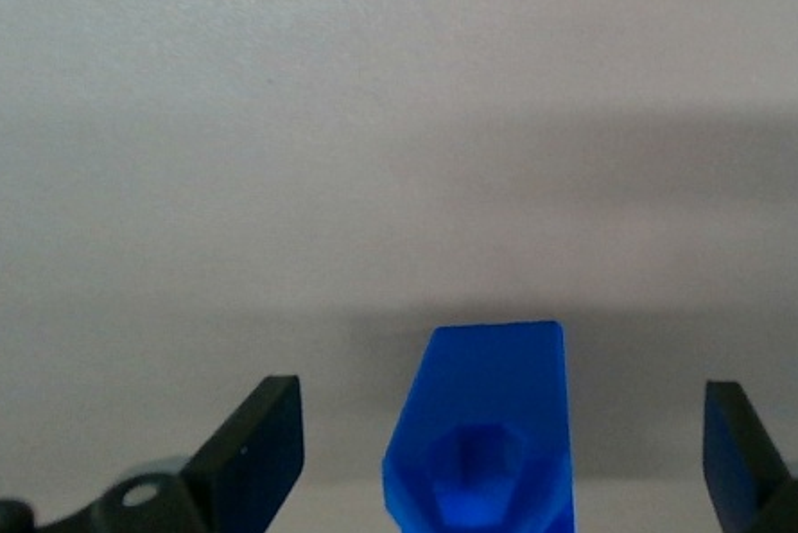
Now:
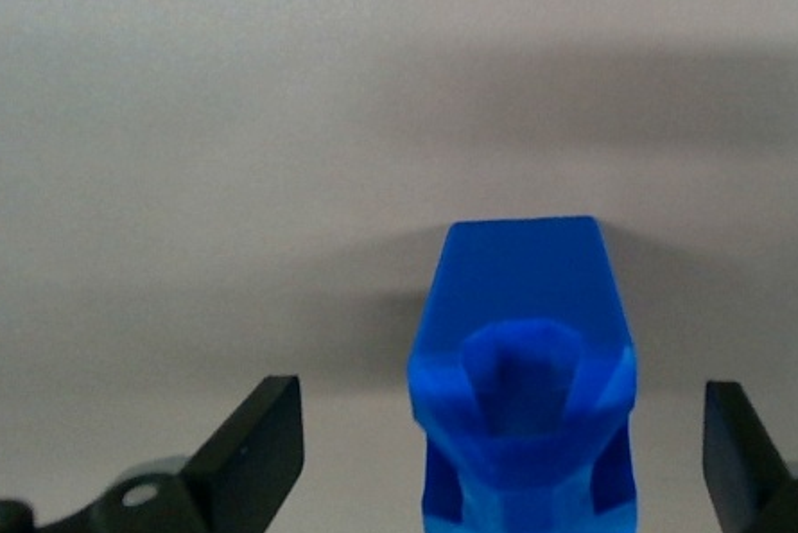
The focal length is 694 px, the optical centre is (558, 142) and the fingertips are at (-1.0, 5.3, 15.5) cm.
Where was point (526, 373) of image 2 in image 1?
[484, 462]
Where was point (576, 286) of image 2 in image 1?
[531, 392]
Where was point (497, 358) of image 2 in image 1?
[460, 450]
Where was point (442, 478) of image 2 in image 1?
out of view
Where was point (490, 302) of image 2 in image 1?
[456, 406]
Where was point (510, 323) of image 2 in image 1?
[472, 425]
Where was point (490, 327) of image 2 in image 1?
[454, 428]
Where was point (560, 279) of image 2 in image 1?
[519, 384]
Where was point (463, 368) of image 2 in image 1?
[427, 465]
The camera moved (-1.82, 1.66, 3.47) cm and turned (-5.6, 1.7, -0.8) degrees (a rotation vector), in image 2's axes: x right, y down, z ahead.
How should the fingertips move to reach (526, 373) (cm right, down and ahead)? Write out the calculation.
Same point in image 1: (484, 462)
Lens distortion: small
Corrected for the turn = (484, 462) rotated by (5.6, -1.7, 0.8) degrees = (463, 383)
Shift in x = 463 − 526 = -63 px
Pixels from centre = 463 − 558 = -95 px
Depth = (focal length × move right − pixels from centre × move ahead) ÷ shift = (694 × (-1.82) − (-95) × 3.47) ÷ (-63) = (-1263.08 − (-329.65)) ÷ (-63) = -933.43 ÷ (-63) = 14.8 cm
Right of the camera = (x − centre x) × depth ÷ focal length = (526 − 558) × 14.8 ÷ 694 = -0.7 cm
Down from the camera = (y − centre y) × depth ÷ focal length = (373 − 142) × 14.8 ÷ 694 = 4.9 cm
Offset = (right, down, depth) − fingertips = (-0.7, 4.9, 14.8) − (-1.0, 5.3, 15.5) = (0.3, -0.4, -0.7) cm
Between the fingers? yes
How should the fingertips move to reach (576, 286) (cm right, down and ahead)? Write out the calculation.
Same point in image 1: (531, 392)
Lens distortion: small
Corrected for the turn = (531, 392) rotated by (5.6, -1.7, 0.8) degrees = (509, 318)
Shift in x = 509 − 576 = -67 px
Pixels from centre = 509 − 558 = -49 px
Depth = (focal length × move right − pixels from centre × move ahead) ÷ shift = (694 × (-1.82) − (-49) × 3.47) ÷ (-67) = (-1263.08 − (-170.03)) ÷ (-67) = -1093.05 ÷ (-67) = 16.3 cm
Right of the camera = (x − centre x) × depth ÷ focal length = (576 − 558) × 16.3 ÷ 694 = 0.4 cm
Down from the camera = (y − centre y) × depth ÷ focal length = (286 − 142) × 16.3 ÷ 694 = 3.4 cm
Offset = (right, down, depth) − fingertips = (0.4, 3.4, 16.3) − (-1.0, 5.3, 15.5) = (1.4, -1.9, 0.8) cm
Between the fingers? no
